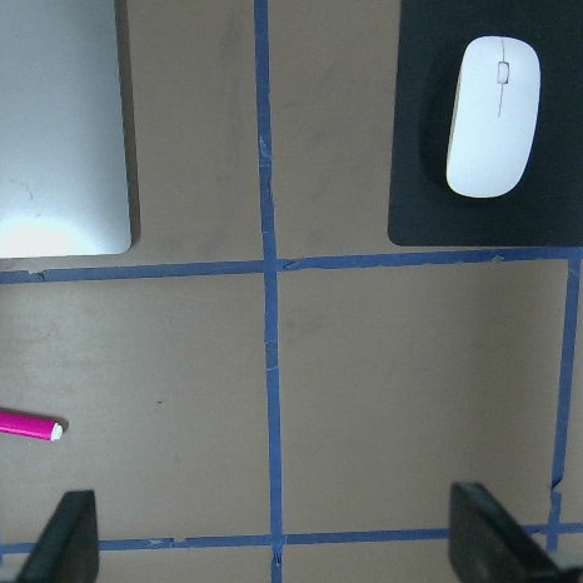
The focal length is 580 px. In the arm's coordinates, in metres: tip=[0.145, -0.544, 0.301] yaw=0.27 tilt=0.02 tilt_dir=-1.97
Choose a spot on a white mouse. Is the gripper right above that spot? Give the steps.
White mouse: at (494, 114)
Where the gripper would land: (247, 313)
Gap right in the image: about 0.177 m
Gap up in the image: about 0.145 m
Image right, in the arm's axes = (cos(yaw), sin(yaw)) = (cos(0.27), sin(0.27)) = (0.964, 0.267)
Image up, in the arm's axes = (-sin(yaw), cos(yaw)) = (-0.267, 0.964)
Move = gap right * image right + gap up * image up = 0.177 * (0.964, 0.267) + 0.145 * (-0.267, 0.964) = (0.132, 0.187) m
Goal = tip + move = (0.145, -0.544) + (0.132, 0.187) = (0.277, -0.357) m
Distance to move = sqrt(0.132^2 + 0.187^2) = 0.229 m
Lined up (within 0.02 m)? 0.229 >= 0.02, so no
